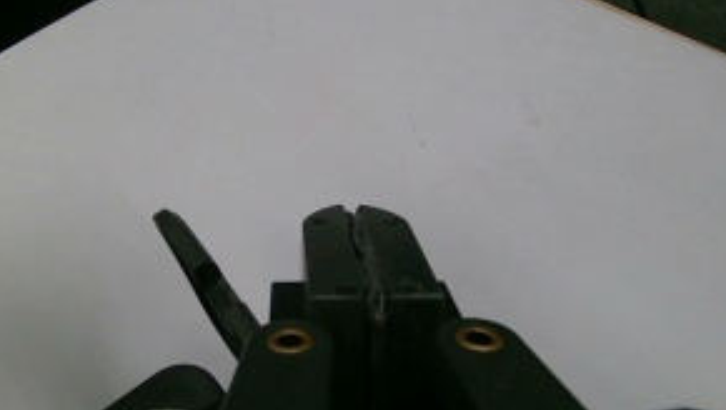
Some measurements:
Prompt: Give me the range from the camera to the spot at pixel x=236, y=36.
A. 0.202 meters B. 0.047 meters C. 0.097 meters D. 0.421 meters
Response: D. 0.421 meters

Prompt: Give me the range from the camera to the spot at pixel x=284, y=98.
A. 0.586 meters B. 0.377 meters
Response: B. 0.377 meters

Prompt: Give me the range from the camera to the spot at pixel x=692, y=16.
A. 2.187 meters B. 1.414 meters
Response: B. 1.414 meters

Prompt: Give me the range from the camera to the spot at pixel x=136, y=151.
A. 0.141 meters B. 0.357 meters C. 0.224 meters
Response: B. 0.357 meters

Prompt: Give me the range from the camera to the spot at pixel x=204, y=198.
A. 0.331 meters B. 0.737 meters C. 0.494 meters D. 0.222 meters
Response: A. 0.331 meters

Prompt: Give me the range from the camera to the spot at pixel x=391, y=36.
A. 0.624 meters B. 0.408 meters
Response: B. 0.408 meters

